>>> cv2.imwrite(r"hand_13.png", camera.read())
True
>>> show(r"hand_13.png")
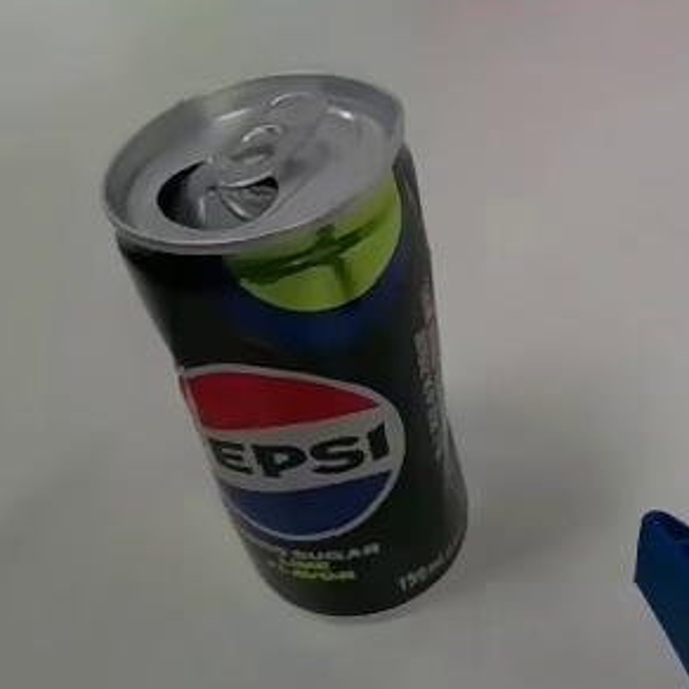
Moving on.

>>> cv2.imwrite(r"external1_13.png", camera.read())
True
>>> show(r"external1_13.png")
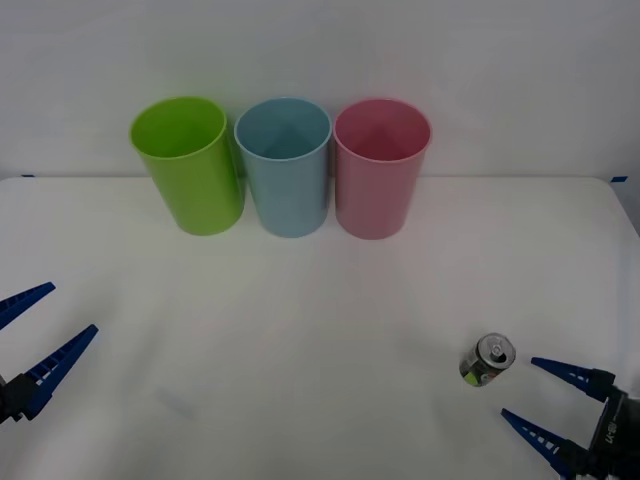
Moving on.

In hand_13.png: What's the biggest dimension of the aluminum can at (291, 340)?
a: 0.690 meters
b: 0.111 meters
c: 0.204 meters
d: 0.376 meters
b: 0.111 meters
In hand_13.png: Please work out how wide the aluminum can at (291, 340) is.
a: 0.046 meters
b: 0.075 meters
a: 0.046 meters
